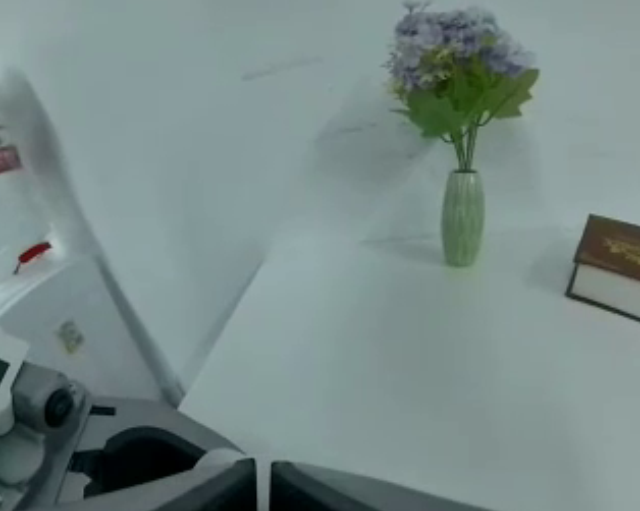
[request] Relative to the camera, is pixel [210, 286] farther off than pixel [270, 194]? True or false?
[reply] true
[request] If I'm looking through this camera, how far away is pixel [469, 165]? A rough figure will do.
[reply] 39 cm
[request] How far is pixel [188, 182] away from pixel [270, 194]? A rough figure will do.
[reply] 16 cm
